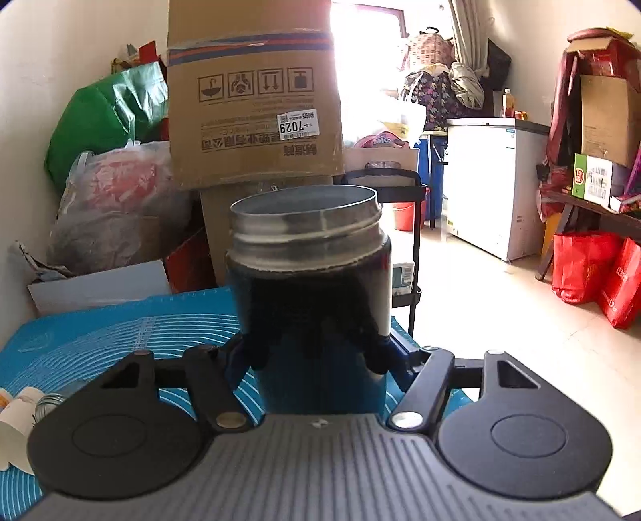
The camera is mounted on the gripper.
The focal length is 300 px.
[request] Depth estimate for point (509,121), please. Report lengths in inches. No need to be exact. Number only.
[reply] 47
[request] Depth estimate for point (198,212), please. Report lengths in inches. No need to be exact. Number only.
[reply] 23
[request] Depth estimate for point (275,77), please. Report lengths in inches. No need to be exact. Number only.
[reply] 14
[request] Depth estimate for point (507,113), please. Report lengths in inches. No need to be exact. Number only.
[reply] 48
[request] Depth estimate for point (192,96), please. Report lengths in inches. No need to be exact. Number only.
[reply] 13
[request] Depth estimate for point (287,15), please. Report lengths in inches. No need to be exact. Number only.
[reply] 12
